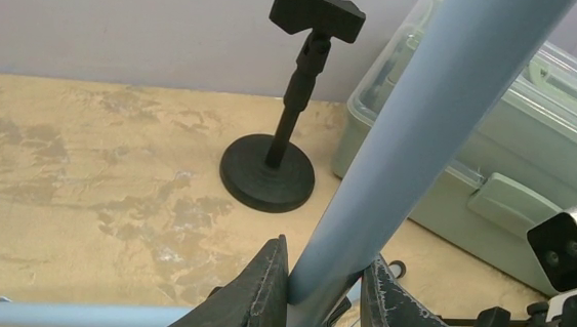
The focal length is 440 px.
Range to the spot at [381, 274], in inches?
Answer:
4.2 inches
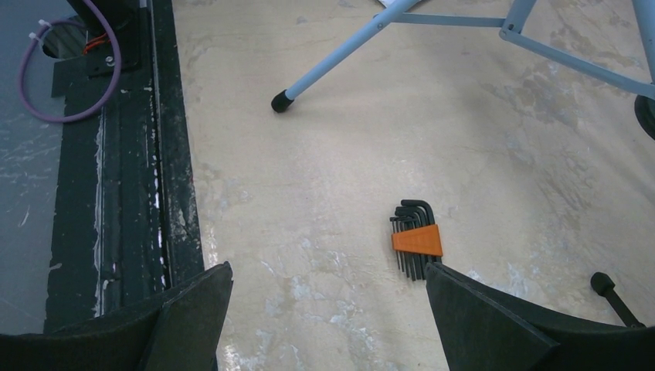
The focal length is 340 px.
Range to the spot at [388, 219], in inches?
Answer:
13.6 inches
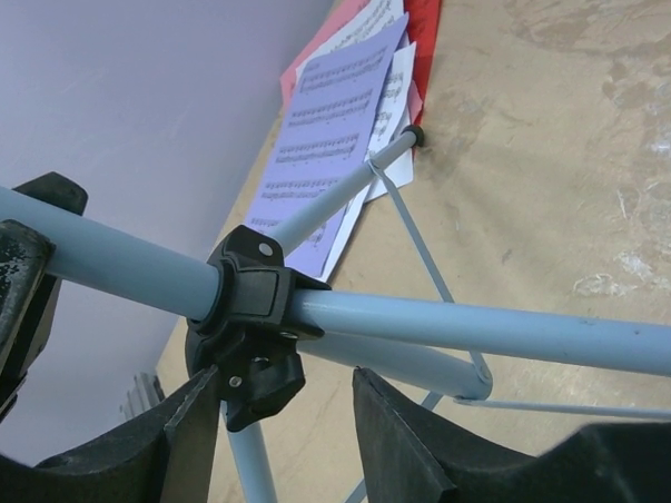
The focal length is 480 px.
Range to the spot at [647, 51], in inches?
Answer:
12.6 inches
